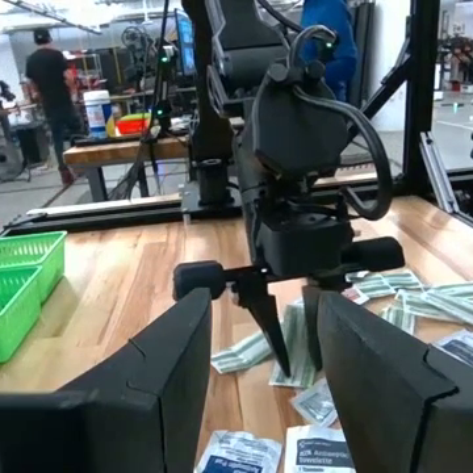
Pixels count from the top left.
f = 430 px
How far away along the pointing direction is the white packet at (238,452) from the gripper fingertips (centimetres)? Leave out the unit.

12.8

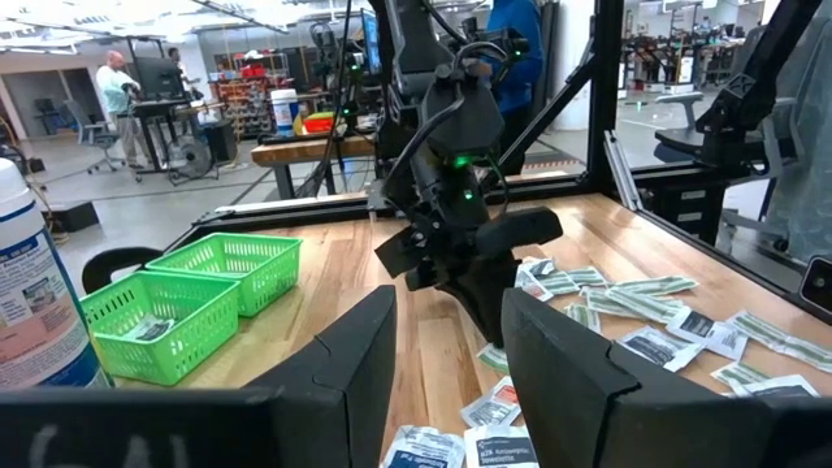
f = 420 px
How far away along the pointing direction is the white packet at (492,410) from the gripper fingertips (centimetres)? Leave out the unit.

15.7

